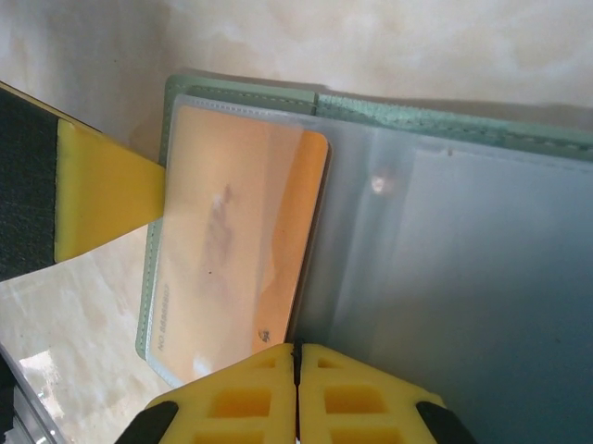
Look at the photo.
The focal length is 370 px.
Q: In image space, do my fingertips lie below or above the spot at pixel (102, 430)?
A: In the camera image, the fingertips are above the spot at pixel (102, 430).
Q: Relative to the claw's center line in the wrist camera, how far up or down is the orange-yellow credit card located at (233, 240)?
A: Target offset 2.4 cm up.
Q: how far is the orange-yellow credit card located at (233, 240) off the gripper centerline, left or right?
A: Probably 1.8 cm left.
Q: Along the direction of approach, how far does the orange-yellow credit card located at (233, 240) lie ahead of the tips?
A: Approx. 2.1 cm.
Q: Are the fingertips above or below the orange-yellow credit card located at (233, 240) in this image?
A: The fingertips appear below the orange-yellow credit card located at (233, 240) in the image.
